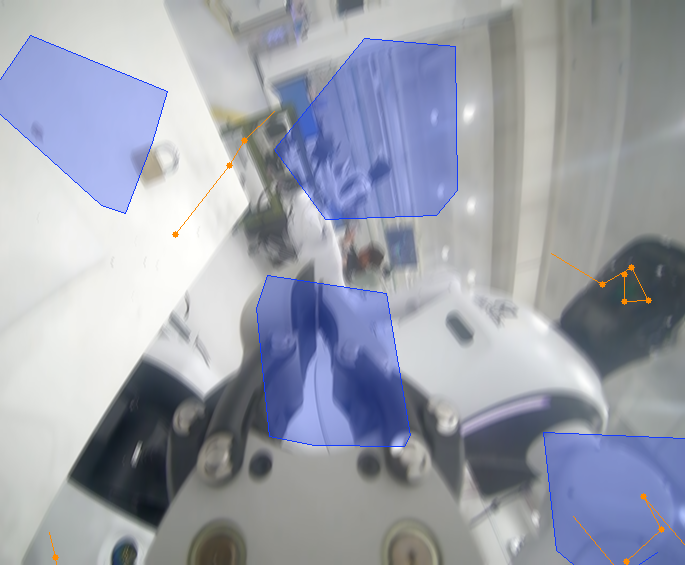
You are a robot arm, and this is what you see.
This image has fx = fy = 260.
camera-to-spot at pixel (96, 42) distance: 0.31 m
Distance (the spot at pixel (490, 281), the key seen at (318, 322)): 5.62 m
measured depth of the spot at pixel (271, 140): 0.53 m
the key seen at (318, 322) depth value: 0.13 m
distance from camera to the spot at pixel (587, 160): 2.71 m
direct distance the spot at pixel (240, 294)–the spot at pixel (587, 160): 4.06 m
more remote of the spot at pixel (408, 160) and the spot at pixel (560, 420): the spot at pixel (408, 160)
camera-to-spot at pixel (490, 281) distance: 4.77 m
